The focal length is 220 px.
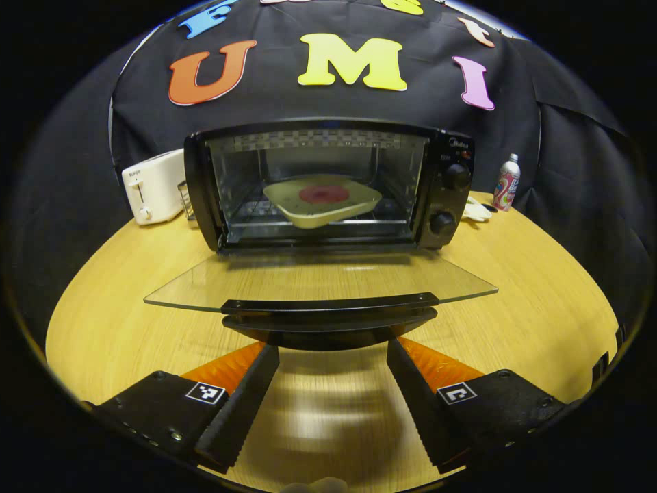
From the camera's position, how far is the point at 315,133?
0.19 m

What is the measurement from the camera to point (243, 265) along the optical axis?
0.27 m

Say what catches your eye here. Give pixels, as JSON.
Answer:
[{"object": "black electric oven", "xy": [326, 185]}, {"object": "white toaster", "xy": [152, 186]}]

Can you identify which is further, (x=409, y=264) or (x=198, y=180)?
(x=409, y=264)

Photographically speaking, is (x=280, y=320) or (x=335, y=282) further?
(x=335, y=282)

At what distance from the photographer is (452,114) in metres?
0.50

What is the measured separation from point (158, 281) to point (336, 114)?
1.987ft

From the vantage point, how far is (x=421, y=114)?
1.662 feet

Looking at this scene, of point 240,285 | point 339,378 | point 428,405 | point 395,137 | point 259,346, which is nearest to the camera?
point 428,405

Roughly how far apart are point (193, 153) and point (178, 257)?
186 mm

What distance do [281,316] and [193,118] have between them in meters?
0.70

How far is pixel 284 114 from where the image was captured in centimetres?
49.8

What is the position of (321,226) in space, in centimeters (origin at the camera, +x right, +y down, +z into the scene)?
(-0.8, -2.6, 25.0)

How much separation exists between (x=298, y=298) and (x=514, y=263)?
331mm

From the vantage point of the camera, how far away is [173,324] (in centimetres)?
18.0

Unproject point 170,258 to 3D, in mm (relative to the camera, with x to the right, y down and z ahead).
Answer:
(-249, 19, 277)

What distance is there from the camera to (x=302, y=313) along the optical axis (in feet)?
0.34

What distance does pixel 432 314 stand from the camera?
10.6cm
